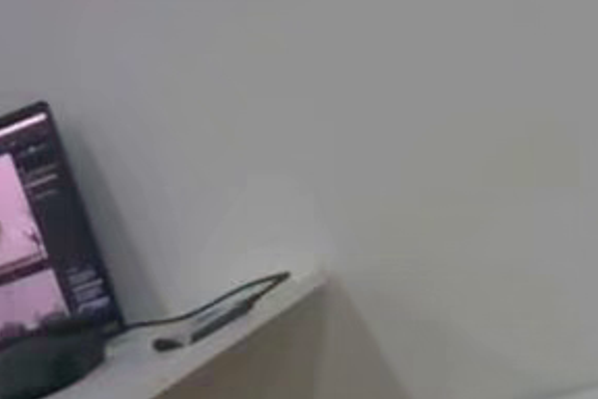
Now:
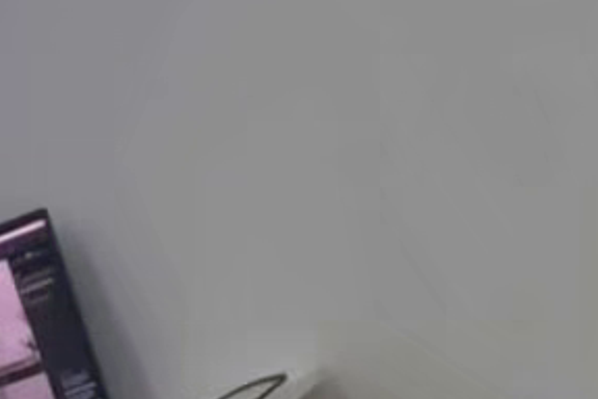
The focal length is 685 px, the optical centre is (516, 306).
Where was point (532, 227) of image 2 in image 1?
[541, 126]
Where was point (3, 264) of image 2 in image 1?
[6, 158]
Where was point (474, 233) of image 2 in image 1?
[481, 131]
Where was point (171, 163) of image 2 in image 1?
[171, 54]
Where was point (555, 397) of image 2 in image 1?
[560, 303]
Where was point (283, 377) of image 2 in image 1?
[286, 275]
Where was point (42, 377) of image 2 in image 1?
[49, 273]
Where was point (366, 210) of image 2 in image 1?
[371, 106]
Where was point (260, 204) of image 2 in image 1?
[263, 99]
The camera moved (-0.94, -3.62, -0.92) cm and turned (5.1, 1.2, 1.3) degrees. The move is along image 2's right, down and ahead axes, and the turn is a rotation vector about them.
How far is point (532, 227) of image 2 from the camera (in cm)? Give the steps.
Same point in image 1: (541, 126)
Lens distortion: small
Without the rotation = (541, 126) rotated by (-5.1, -1.2, -1.3) degrees = (523, 190)
Disparity in y = 190 − 227 = -37 px
Pixels from centre = 190 − 306 = -116 px
Depth = (focal length × move down − pixels from centre × move ahead) ÷ disparity = (685 × (-3.62) − (-116) × (-0.92)) ÷ (-37) = (-2479.7 − 106.72) ÷ (-37) = -2586.42 ÷ (-37) = 69.9 cm
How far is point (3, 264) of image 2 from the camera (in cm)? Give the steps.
Same point in image 1: (6, 158)
Lens distortion: too large to triangulate
Estimated depth ≈ 74.3 cm
